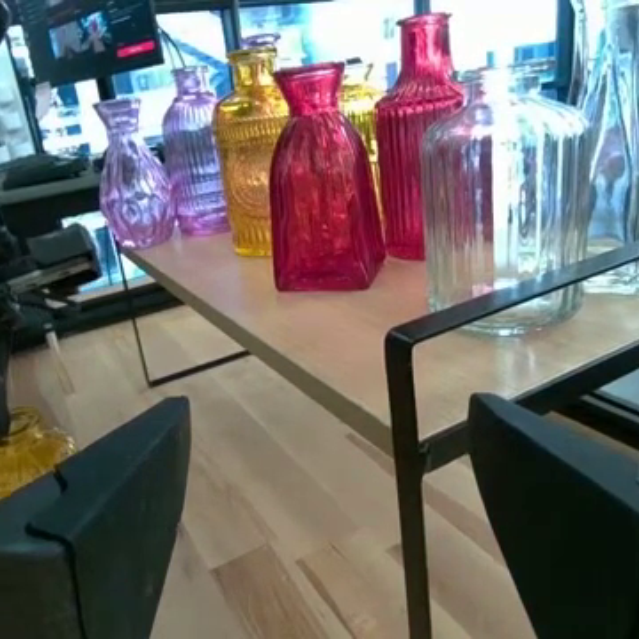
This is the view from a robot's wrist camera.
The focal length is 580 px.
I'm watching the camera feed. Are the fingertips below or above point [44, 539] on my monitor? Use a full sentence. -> In the picture, the fingertips are above point [44, 539].
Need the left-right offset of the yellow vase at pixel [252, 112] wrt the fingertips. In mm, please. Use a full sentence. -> Compared with the fingertips, the yellow vase at pixel [252, 112] sits off to the side by 26 millimetres to the left.
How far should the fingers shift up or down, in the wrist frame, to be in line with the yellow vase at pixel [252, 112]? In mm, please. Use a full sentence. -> The gripper's vertical error to the yellow vase at pixel [252, 112], expressed in its own frame, is 52 millimetres up.
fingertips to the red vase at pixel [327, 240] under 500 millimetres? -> yes
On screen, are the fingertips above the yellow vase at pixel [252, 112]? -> No.
